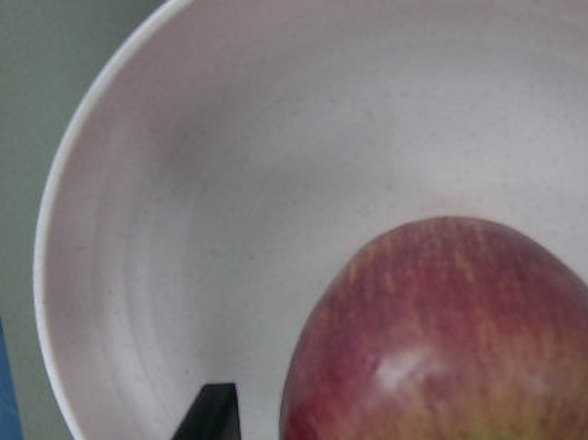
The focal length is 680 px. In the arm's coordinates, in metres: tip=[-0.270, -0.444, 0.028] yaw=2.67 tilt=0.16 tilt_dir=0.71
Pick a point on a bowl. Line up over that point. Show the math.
Bowl: pixel (536, 68)
Where the gripper would land: (440, 401)
Error right in the image ≈ 0.021 m
Error up in the image ≈ 0.074 m
Image right, in the arm's axes = (cos(yaw), sin(yaw)) = (cos(2.67), sin(2.67)) = (-0.891, 0.454)
Image up, in the arm's axes = (-sin(yaw), cos(yaw)) = (-0.454, -0.891)
Move = error right · image right + error up · image up = 0.021 · (-0.891, 0.454) + 0.074 · (-0.454, -0.891) = (-0.052, -0.056) m
Goal = tip + move = (-0.270, -0.444) + (-0.052, -0.056) = (-0.322, -0.500) m
Distance to move = √((-0.052)² + (-0.056)²) = 0.076 m
Already lined up (within 0.02 m)? 0.076 ≥ 0.02, so no
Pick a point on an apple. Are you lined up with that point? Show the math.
Apple: pixel (462, 407)
Where the gripper would land: (440, 401)
Error right in the image ≈ 0.004 m
Error up in the image ≈ 0.028 m
Image right, in the arm's axes = (cos(yaw), sin(yaw)) = (cos(2.67), sin(2.67)) = (-0.891, 0.454)
Image up, in the arm's axes = (-sin(yaw), cos(yaw)) = (-0.454, -0.891)
Move = error right · image right + error up · image up = 0.004 · (-0.891, 0.454) + 0.028 · (-0.454, -0.891) = (-0.016, -0.023) m
Goal = tip + move = (-0.270, -0.444) + (-0.016, -0.023) = (-0.286, -0.467) m
Distance to move = √((-0.016)² + (-0.023)²) = 0.028 m
Lined up (within 0.02 m)? 0.028 ≥ 0.02, so no
